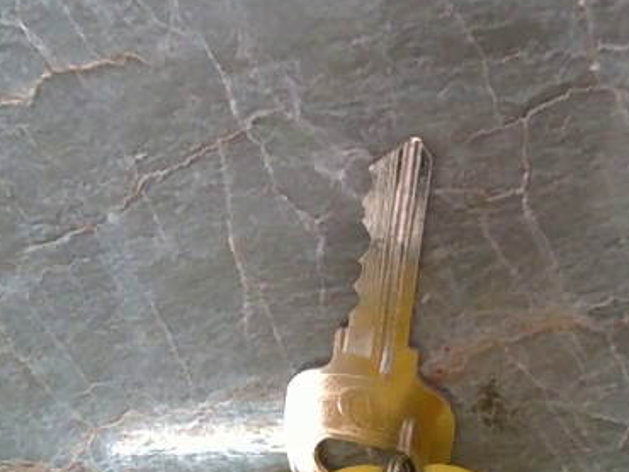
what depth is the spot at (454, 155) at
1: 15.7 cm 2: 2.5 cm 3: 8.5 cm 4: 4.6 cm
3
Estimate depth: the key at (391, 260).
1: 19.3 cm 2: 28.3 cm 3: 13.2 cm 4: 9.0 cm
4
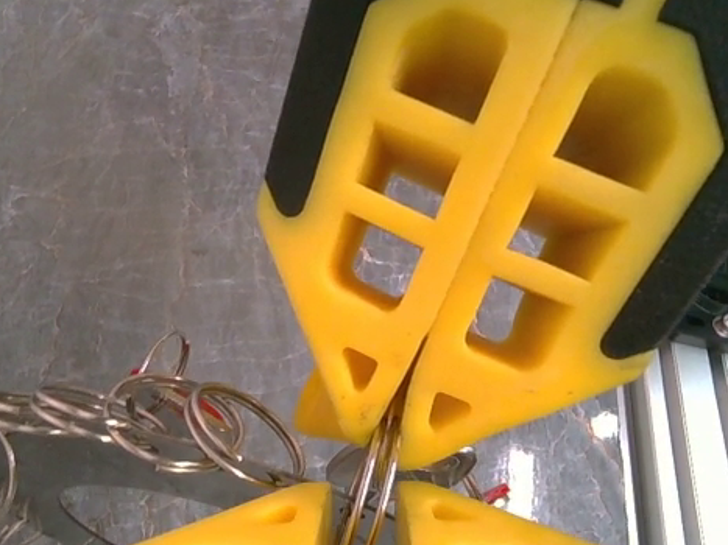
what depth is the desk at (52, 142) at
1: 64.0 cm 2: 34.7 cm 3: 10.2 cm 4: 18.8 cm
2
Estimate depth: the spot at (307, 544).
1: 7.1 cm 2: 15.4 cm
1
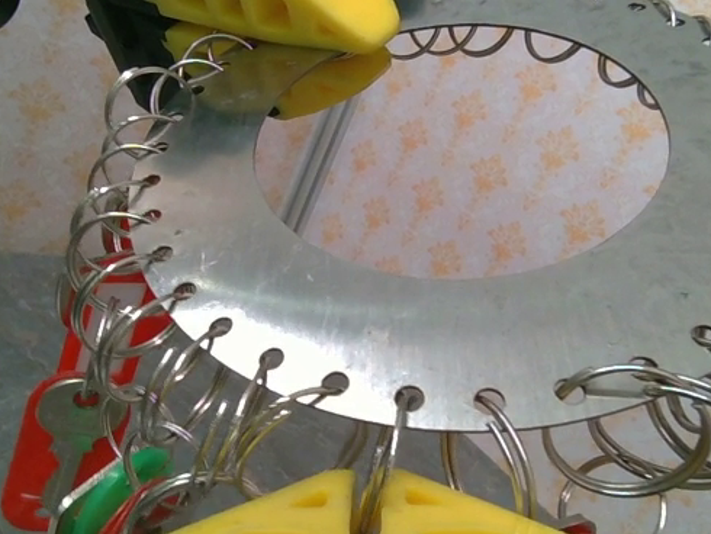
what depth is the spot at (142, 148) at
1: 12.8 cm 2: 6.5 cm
1
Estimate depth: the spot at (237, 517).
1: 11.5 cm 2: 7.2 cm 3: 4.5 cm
2
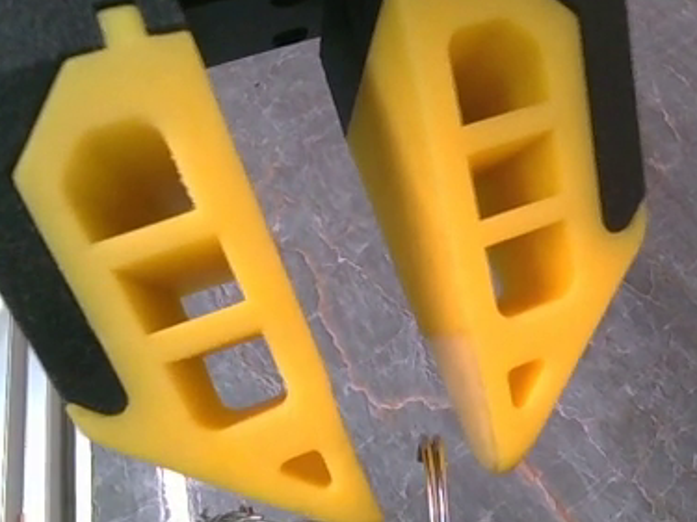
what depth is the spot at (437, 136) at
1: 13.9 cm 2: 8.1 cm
2
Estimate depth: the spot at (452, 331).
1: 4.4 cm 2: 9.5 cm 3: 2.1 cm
2
